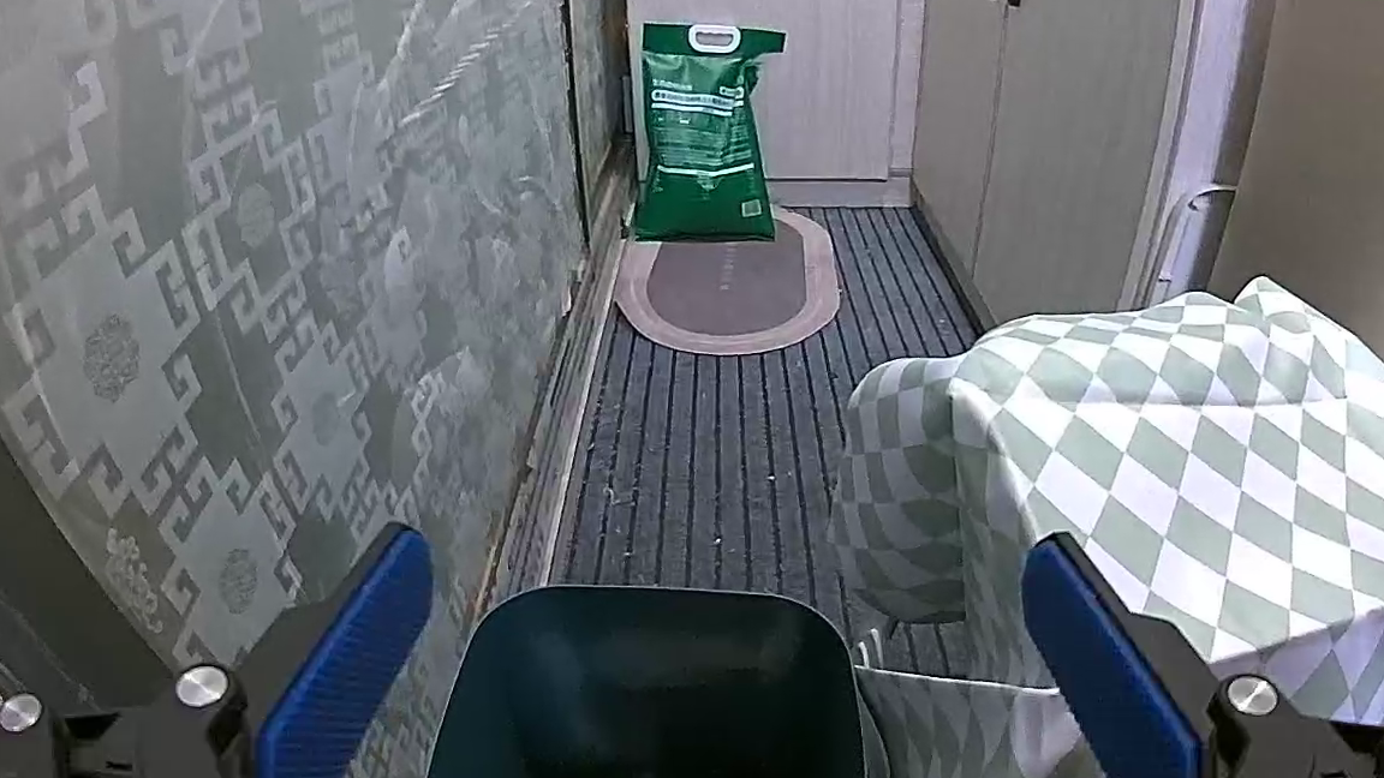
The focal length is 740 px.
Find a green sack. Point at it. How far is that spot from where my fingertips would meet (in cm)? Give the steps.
Where the fingertips would meet: at (720, 519), depth ≈ 13.1 cm
Green sack: at (704, 189), depth ≈ 137.7 cm
Ahead = object depth - fingertip depth = 137.7 - 13.1 = 124.6 cm
Right of the fingertips ≈ -3.2 cm
Down from the fingertips ≈ -29.5 cm
Straight-line distance = sqrt(ahead^2 + right^2 + down^2) = sqrt(124.6^2 + (-3.2)^2 + (-29.5)^2) = 128.1 cm
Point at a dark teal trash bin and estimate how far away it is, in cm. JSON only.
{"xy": [618, 725], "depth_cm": 48.7}
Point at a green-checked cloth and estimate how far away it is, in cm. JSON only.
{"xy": [1245, 471], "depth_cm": 26.6}
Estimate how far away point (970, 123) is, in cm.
112.8
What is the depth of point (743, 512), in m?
0.85
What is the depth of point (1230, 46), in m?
0.52
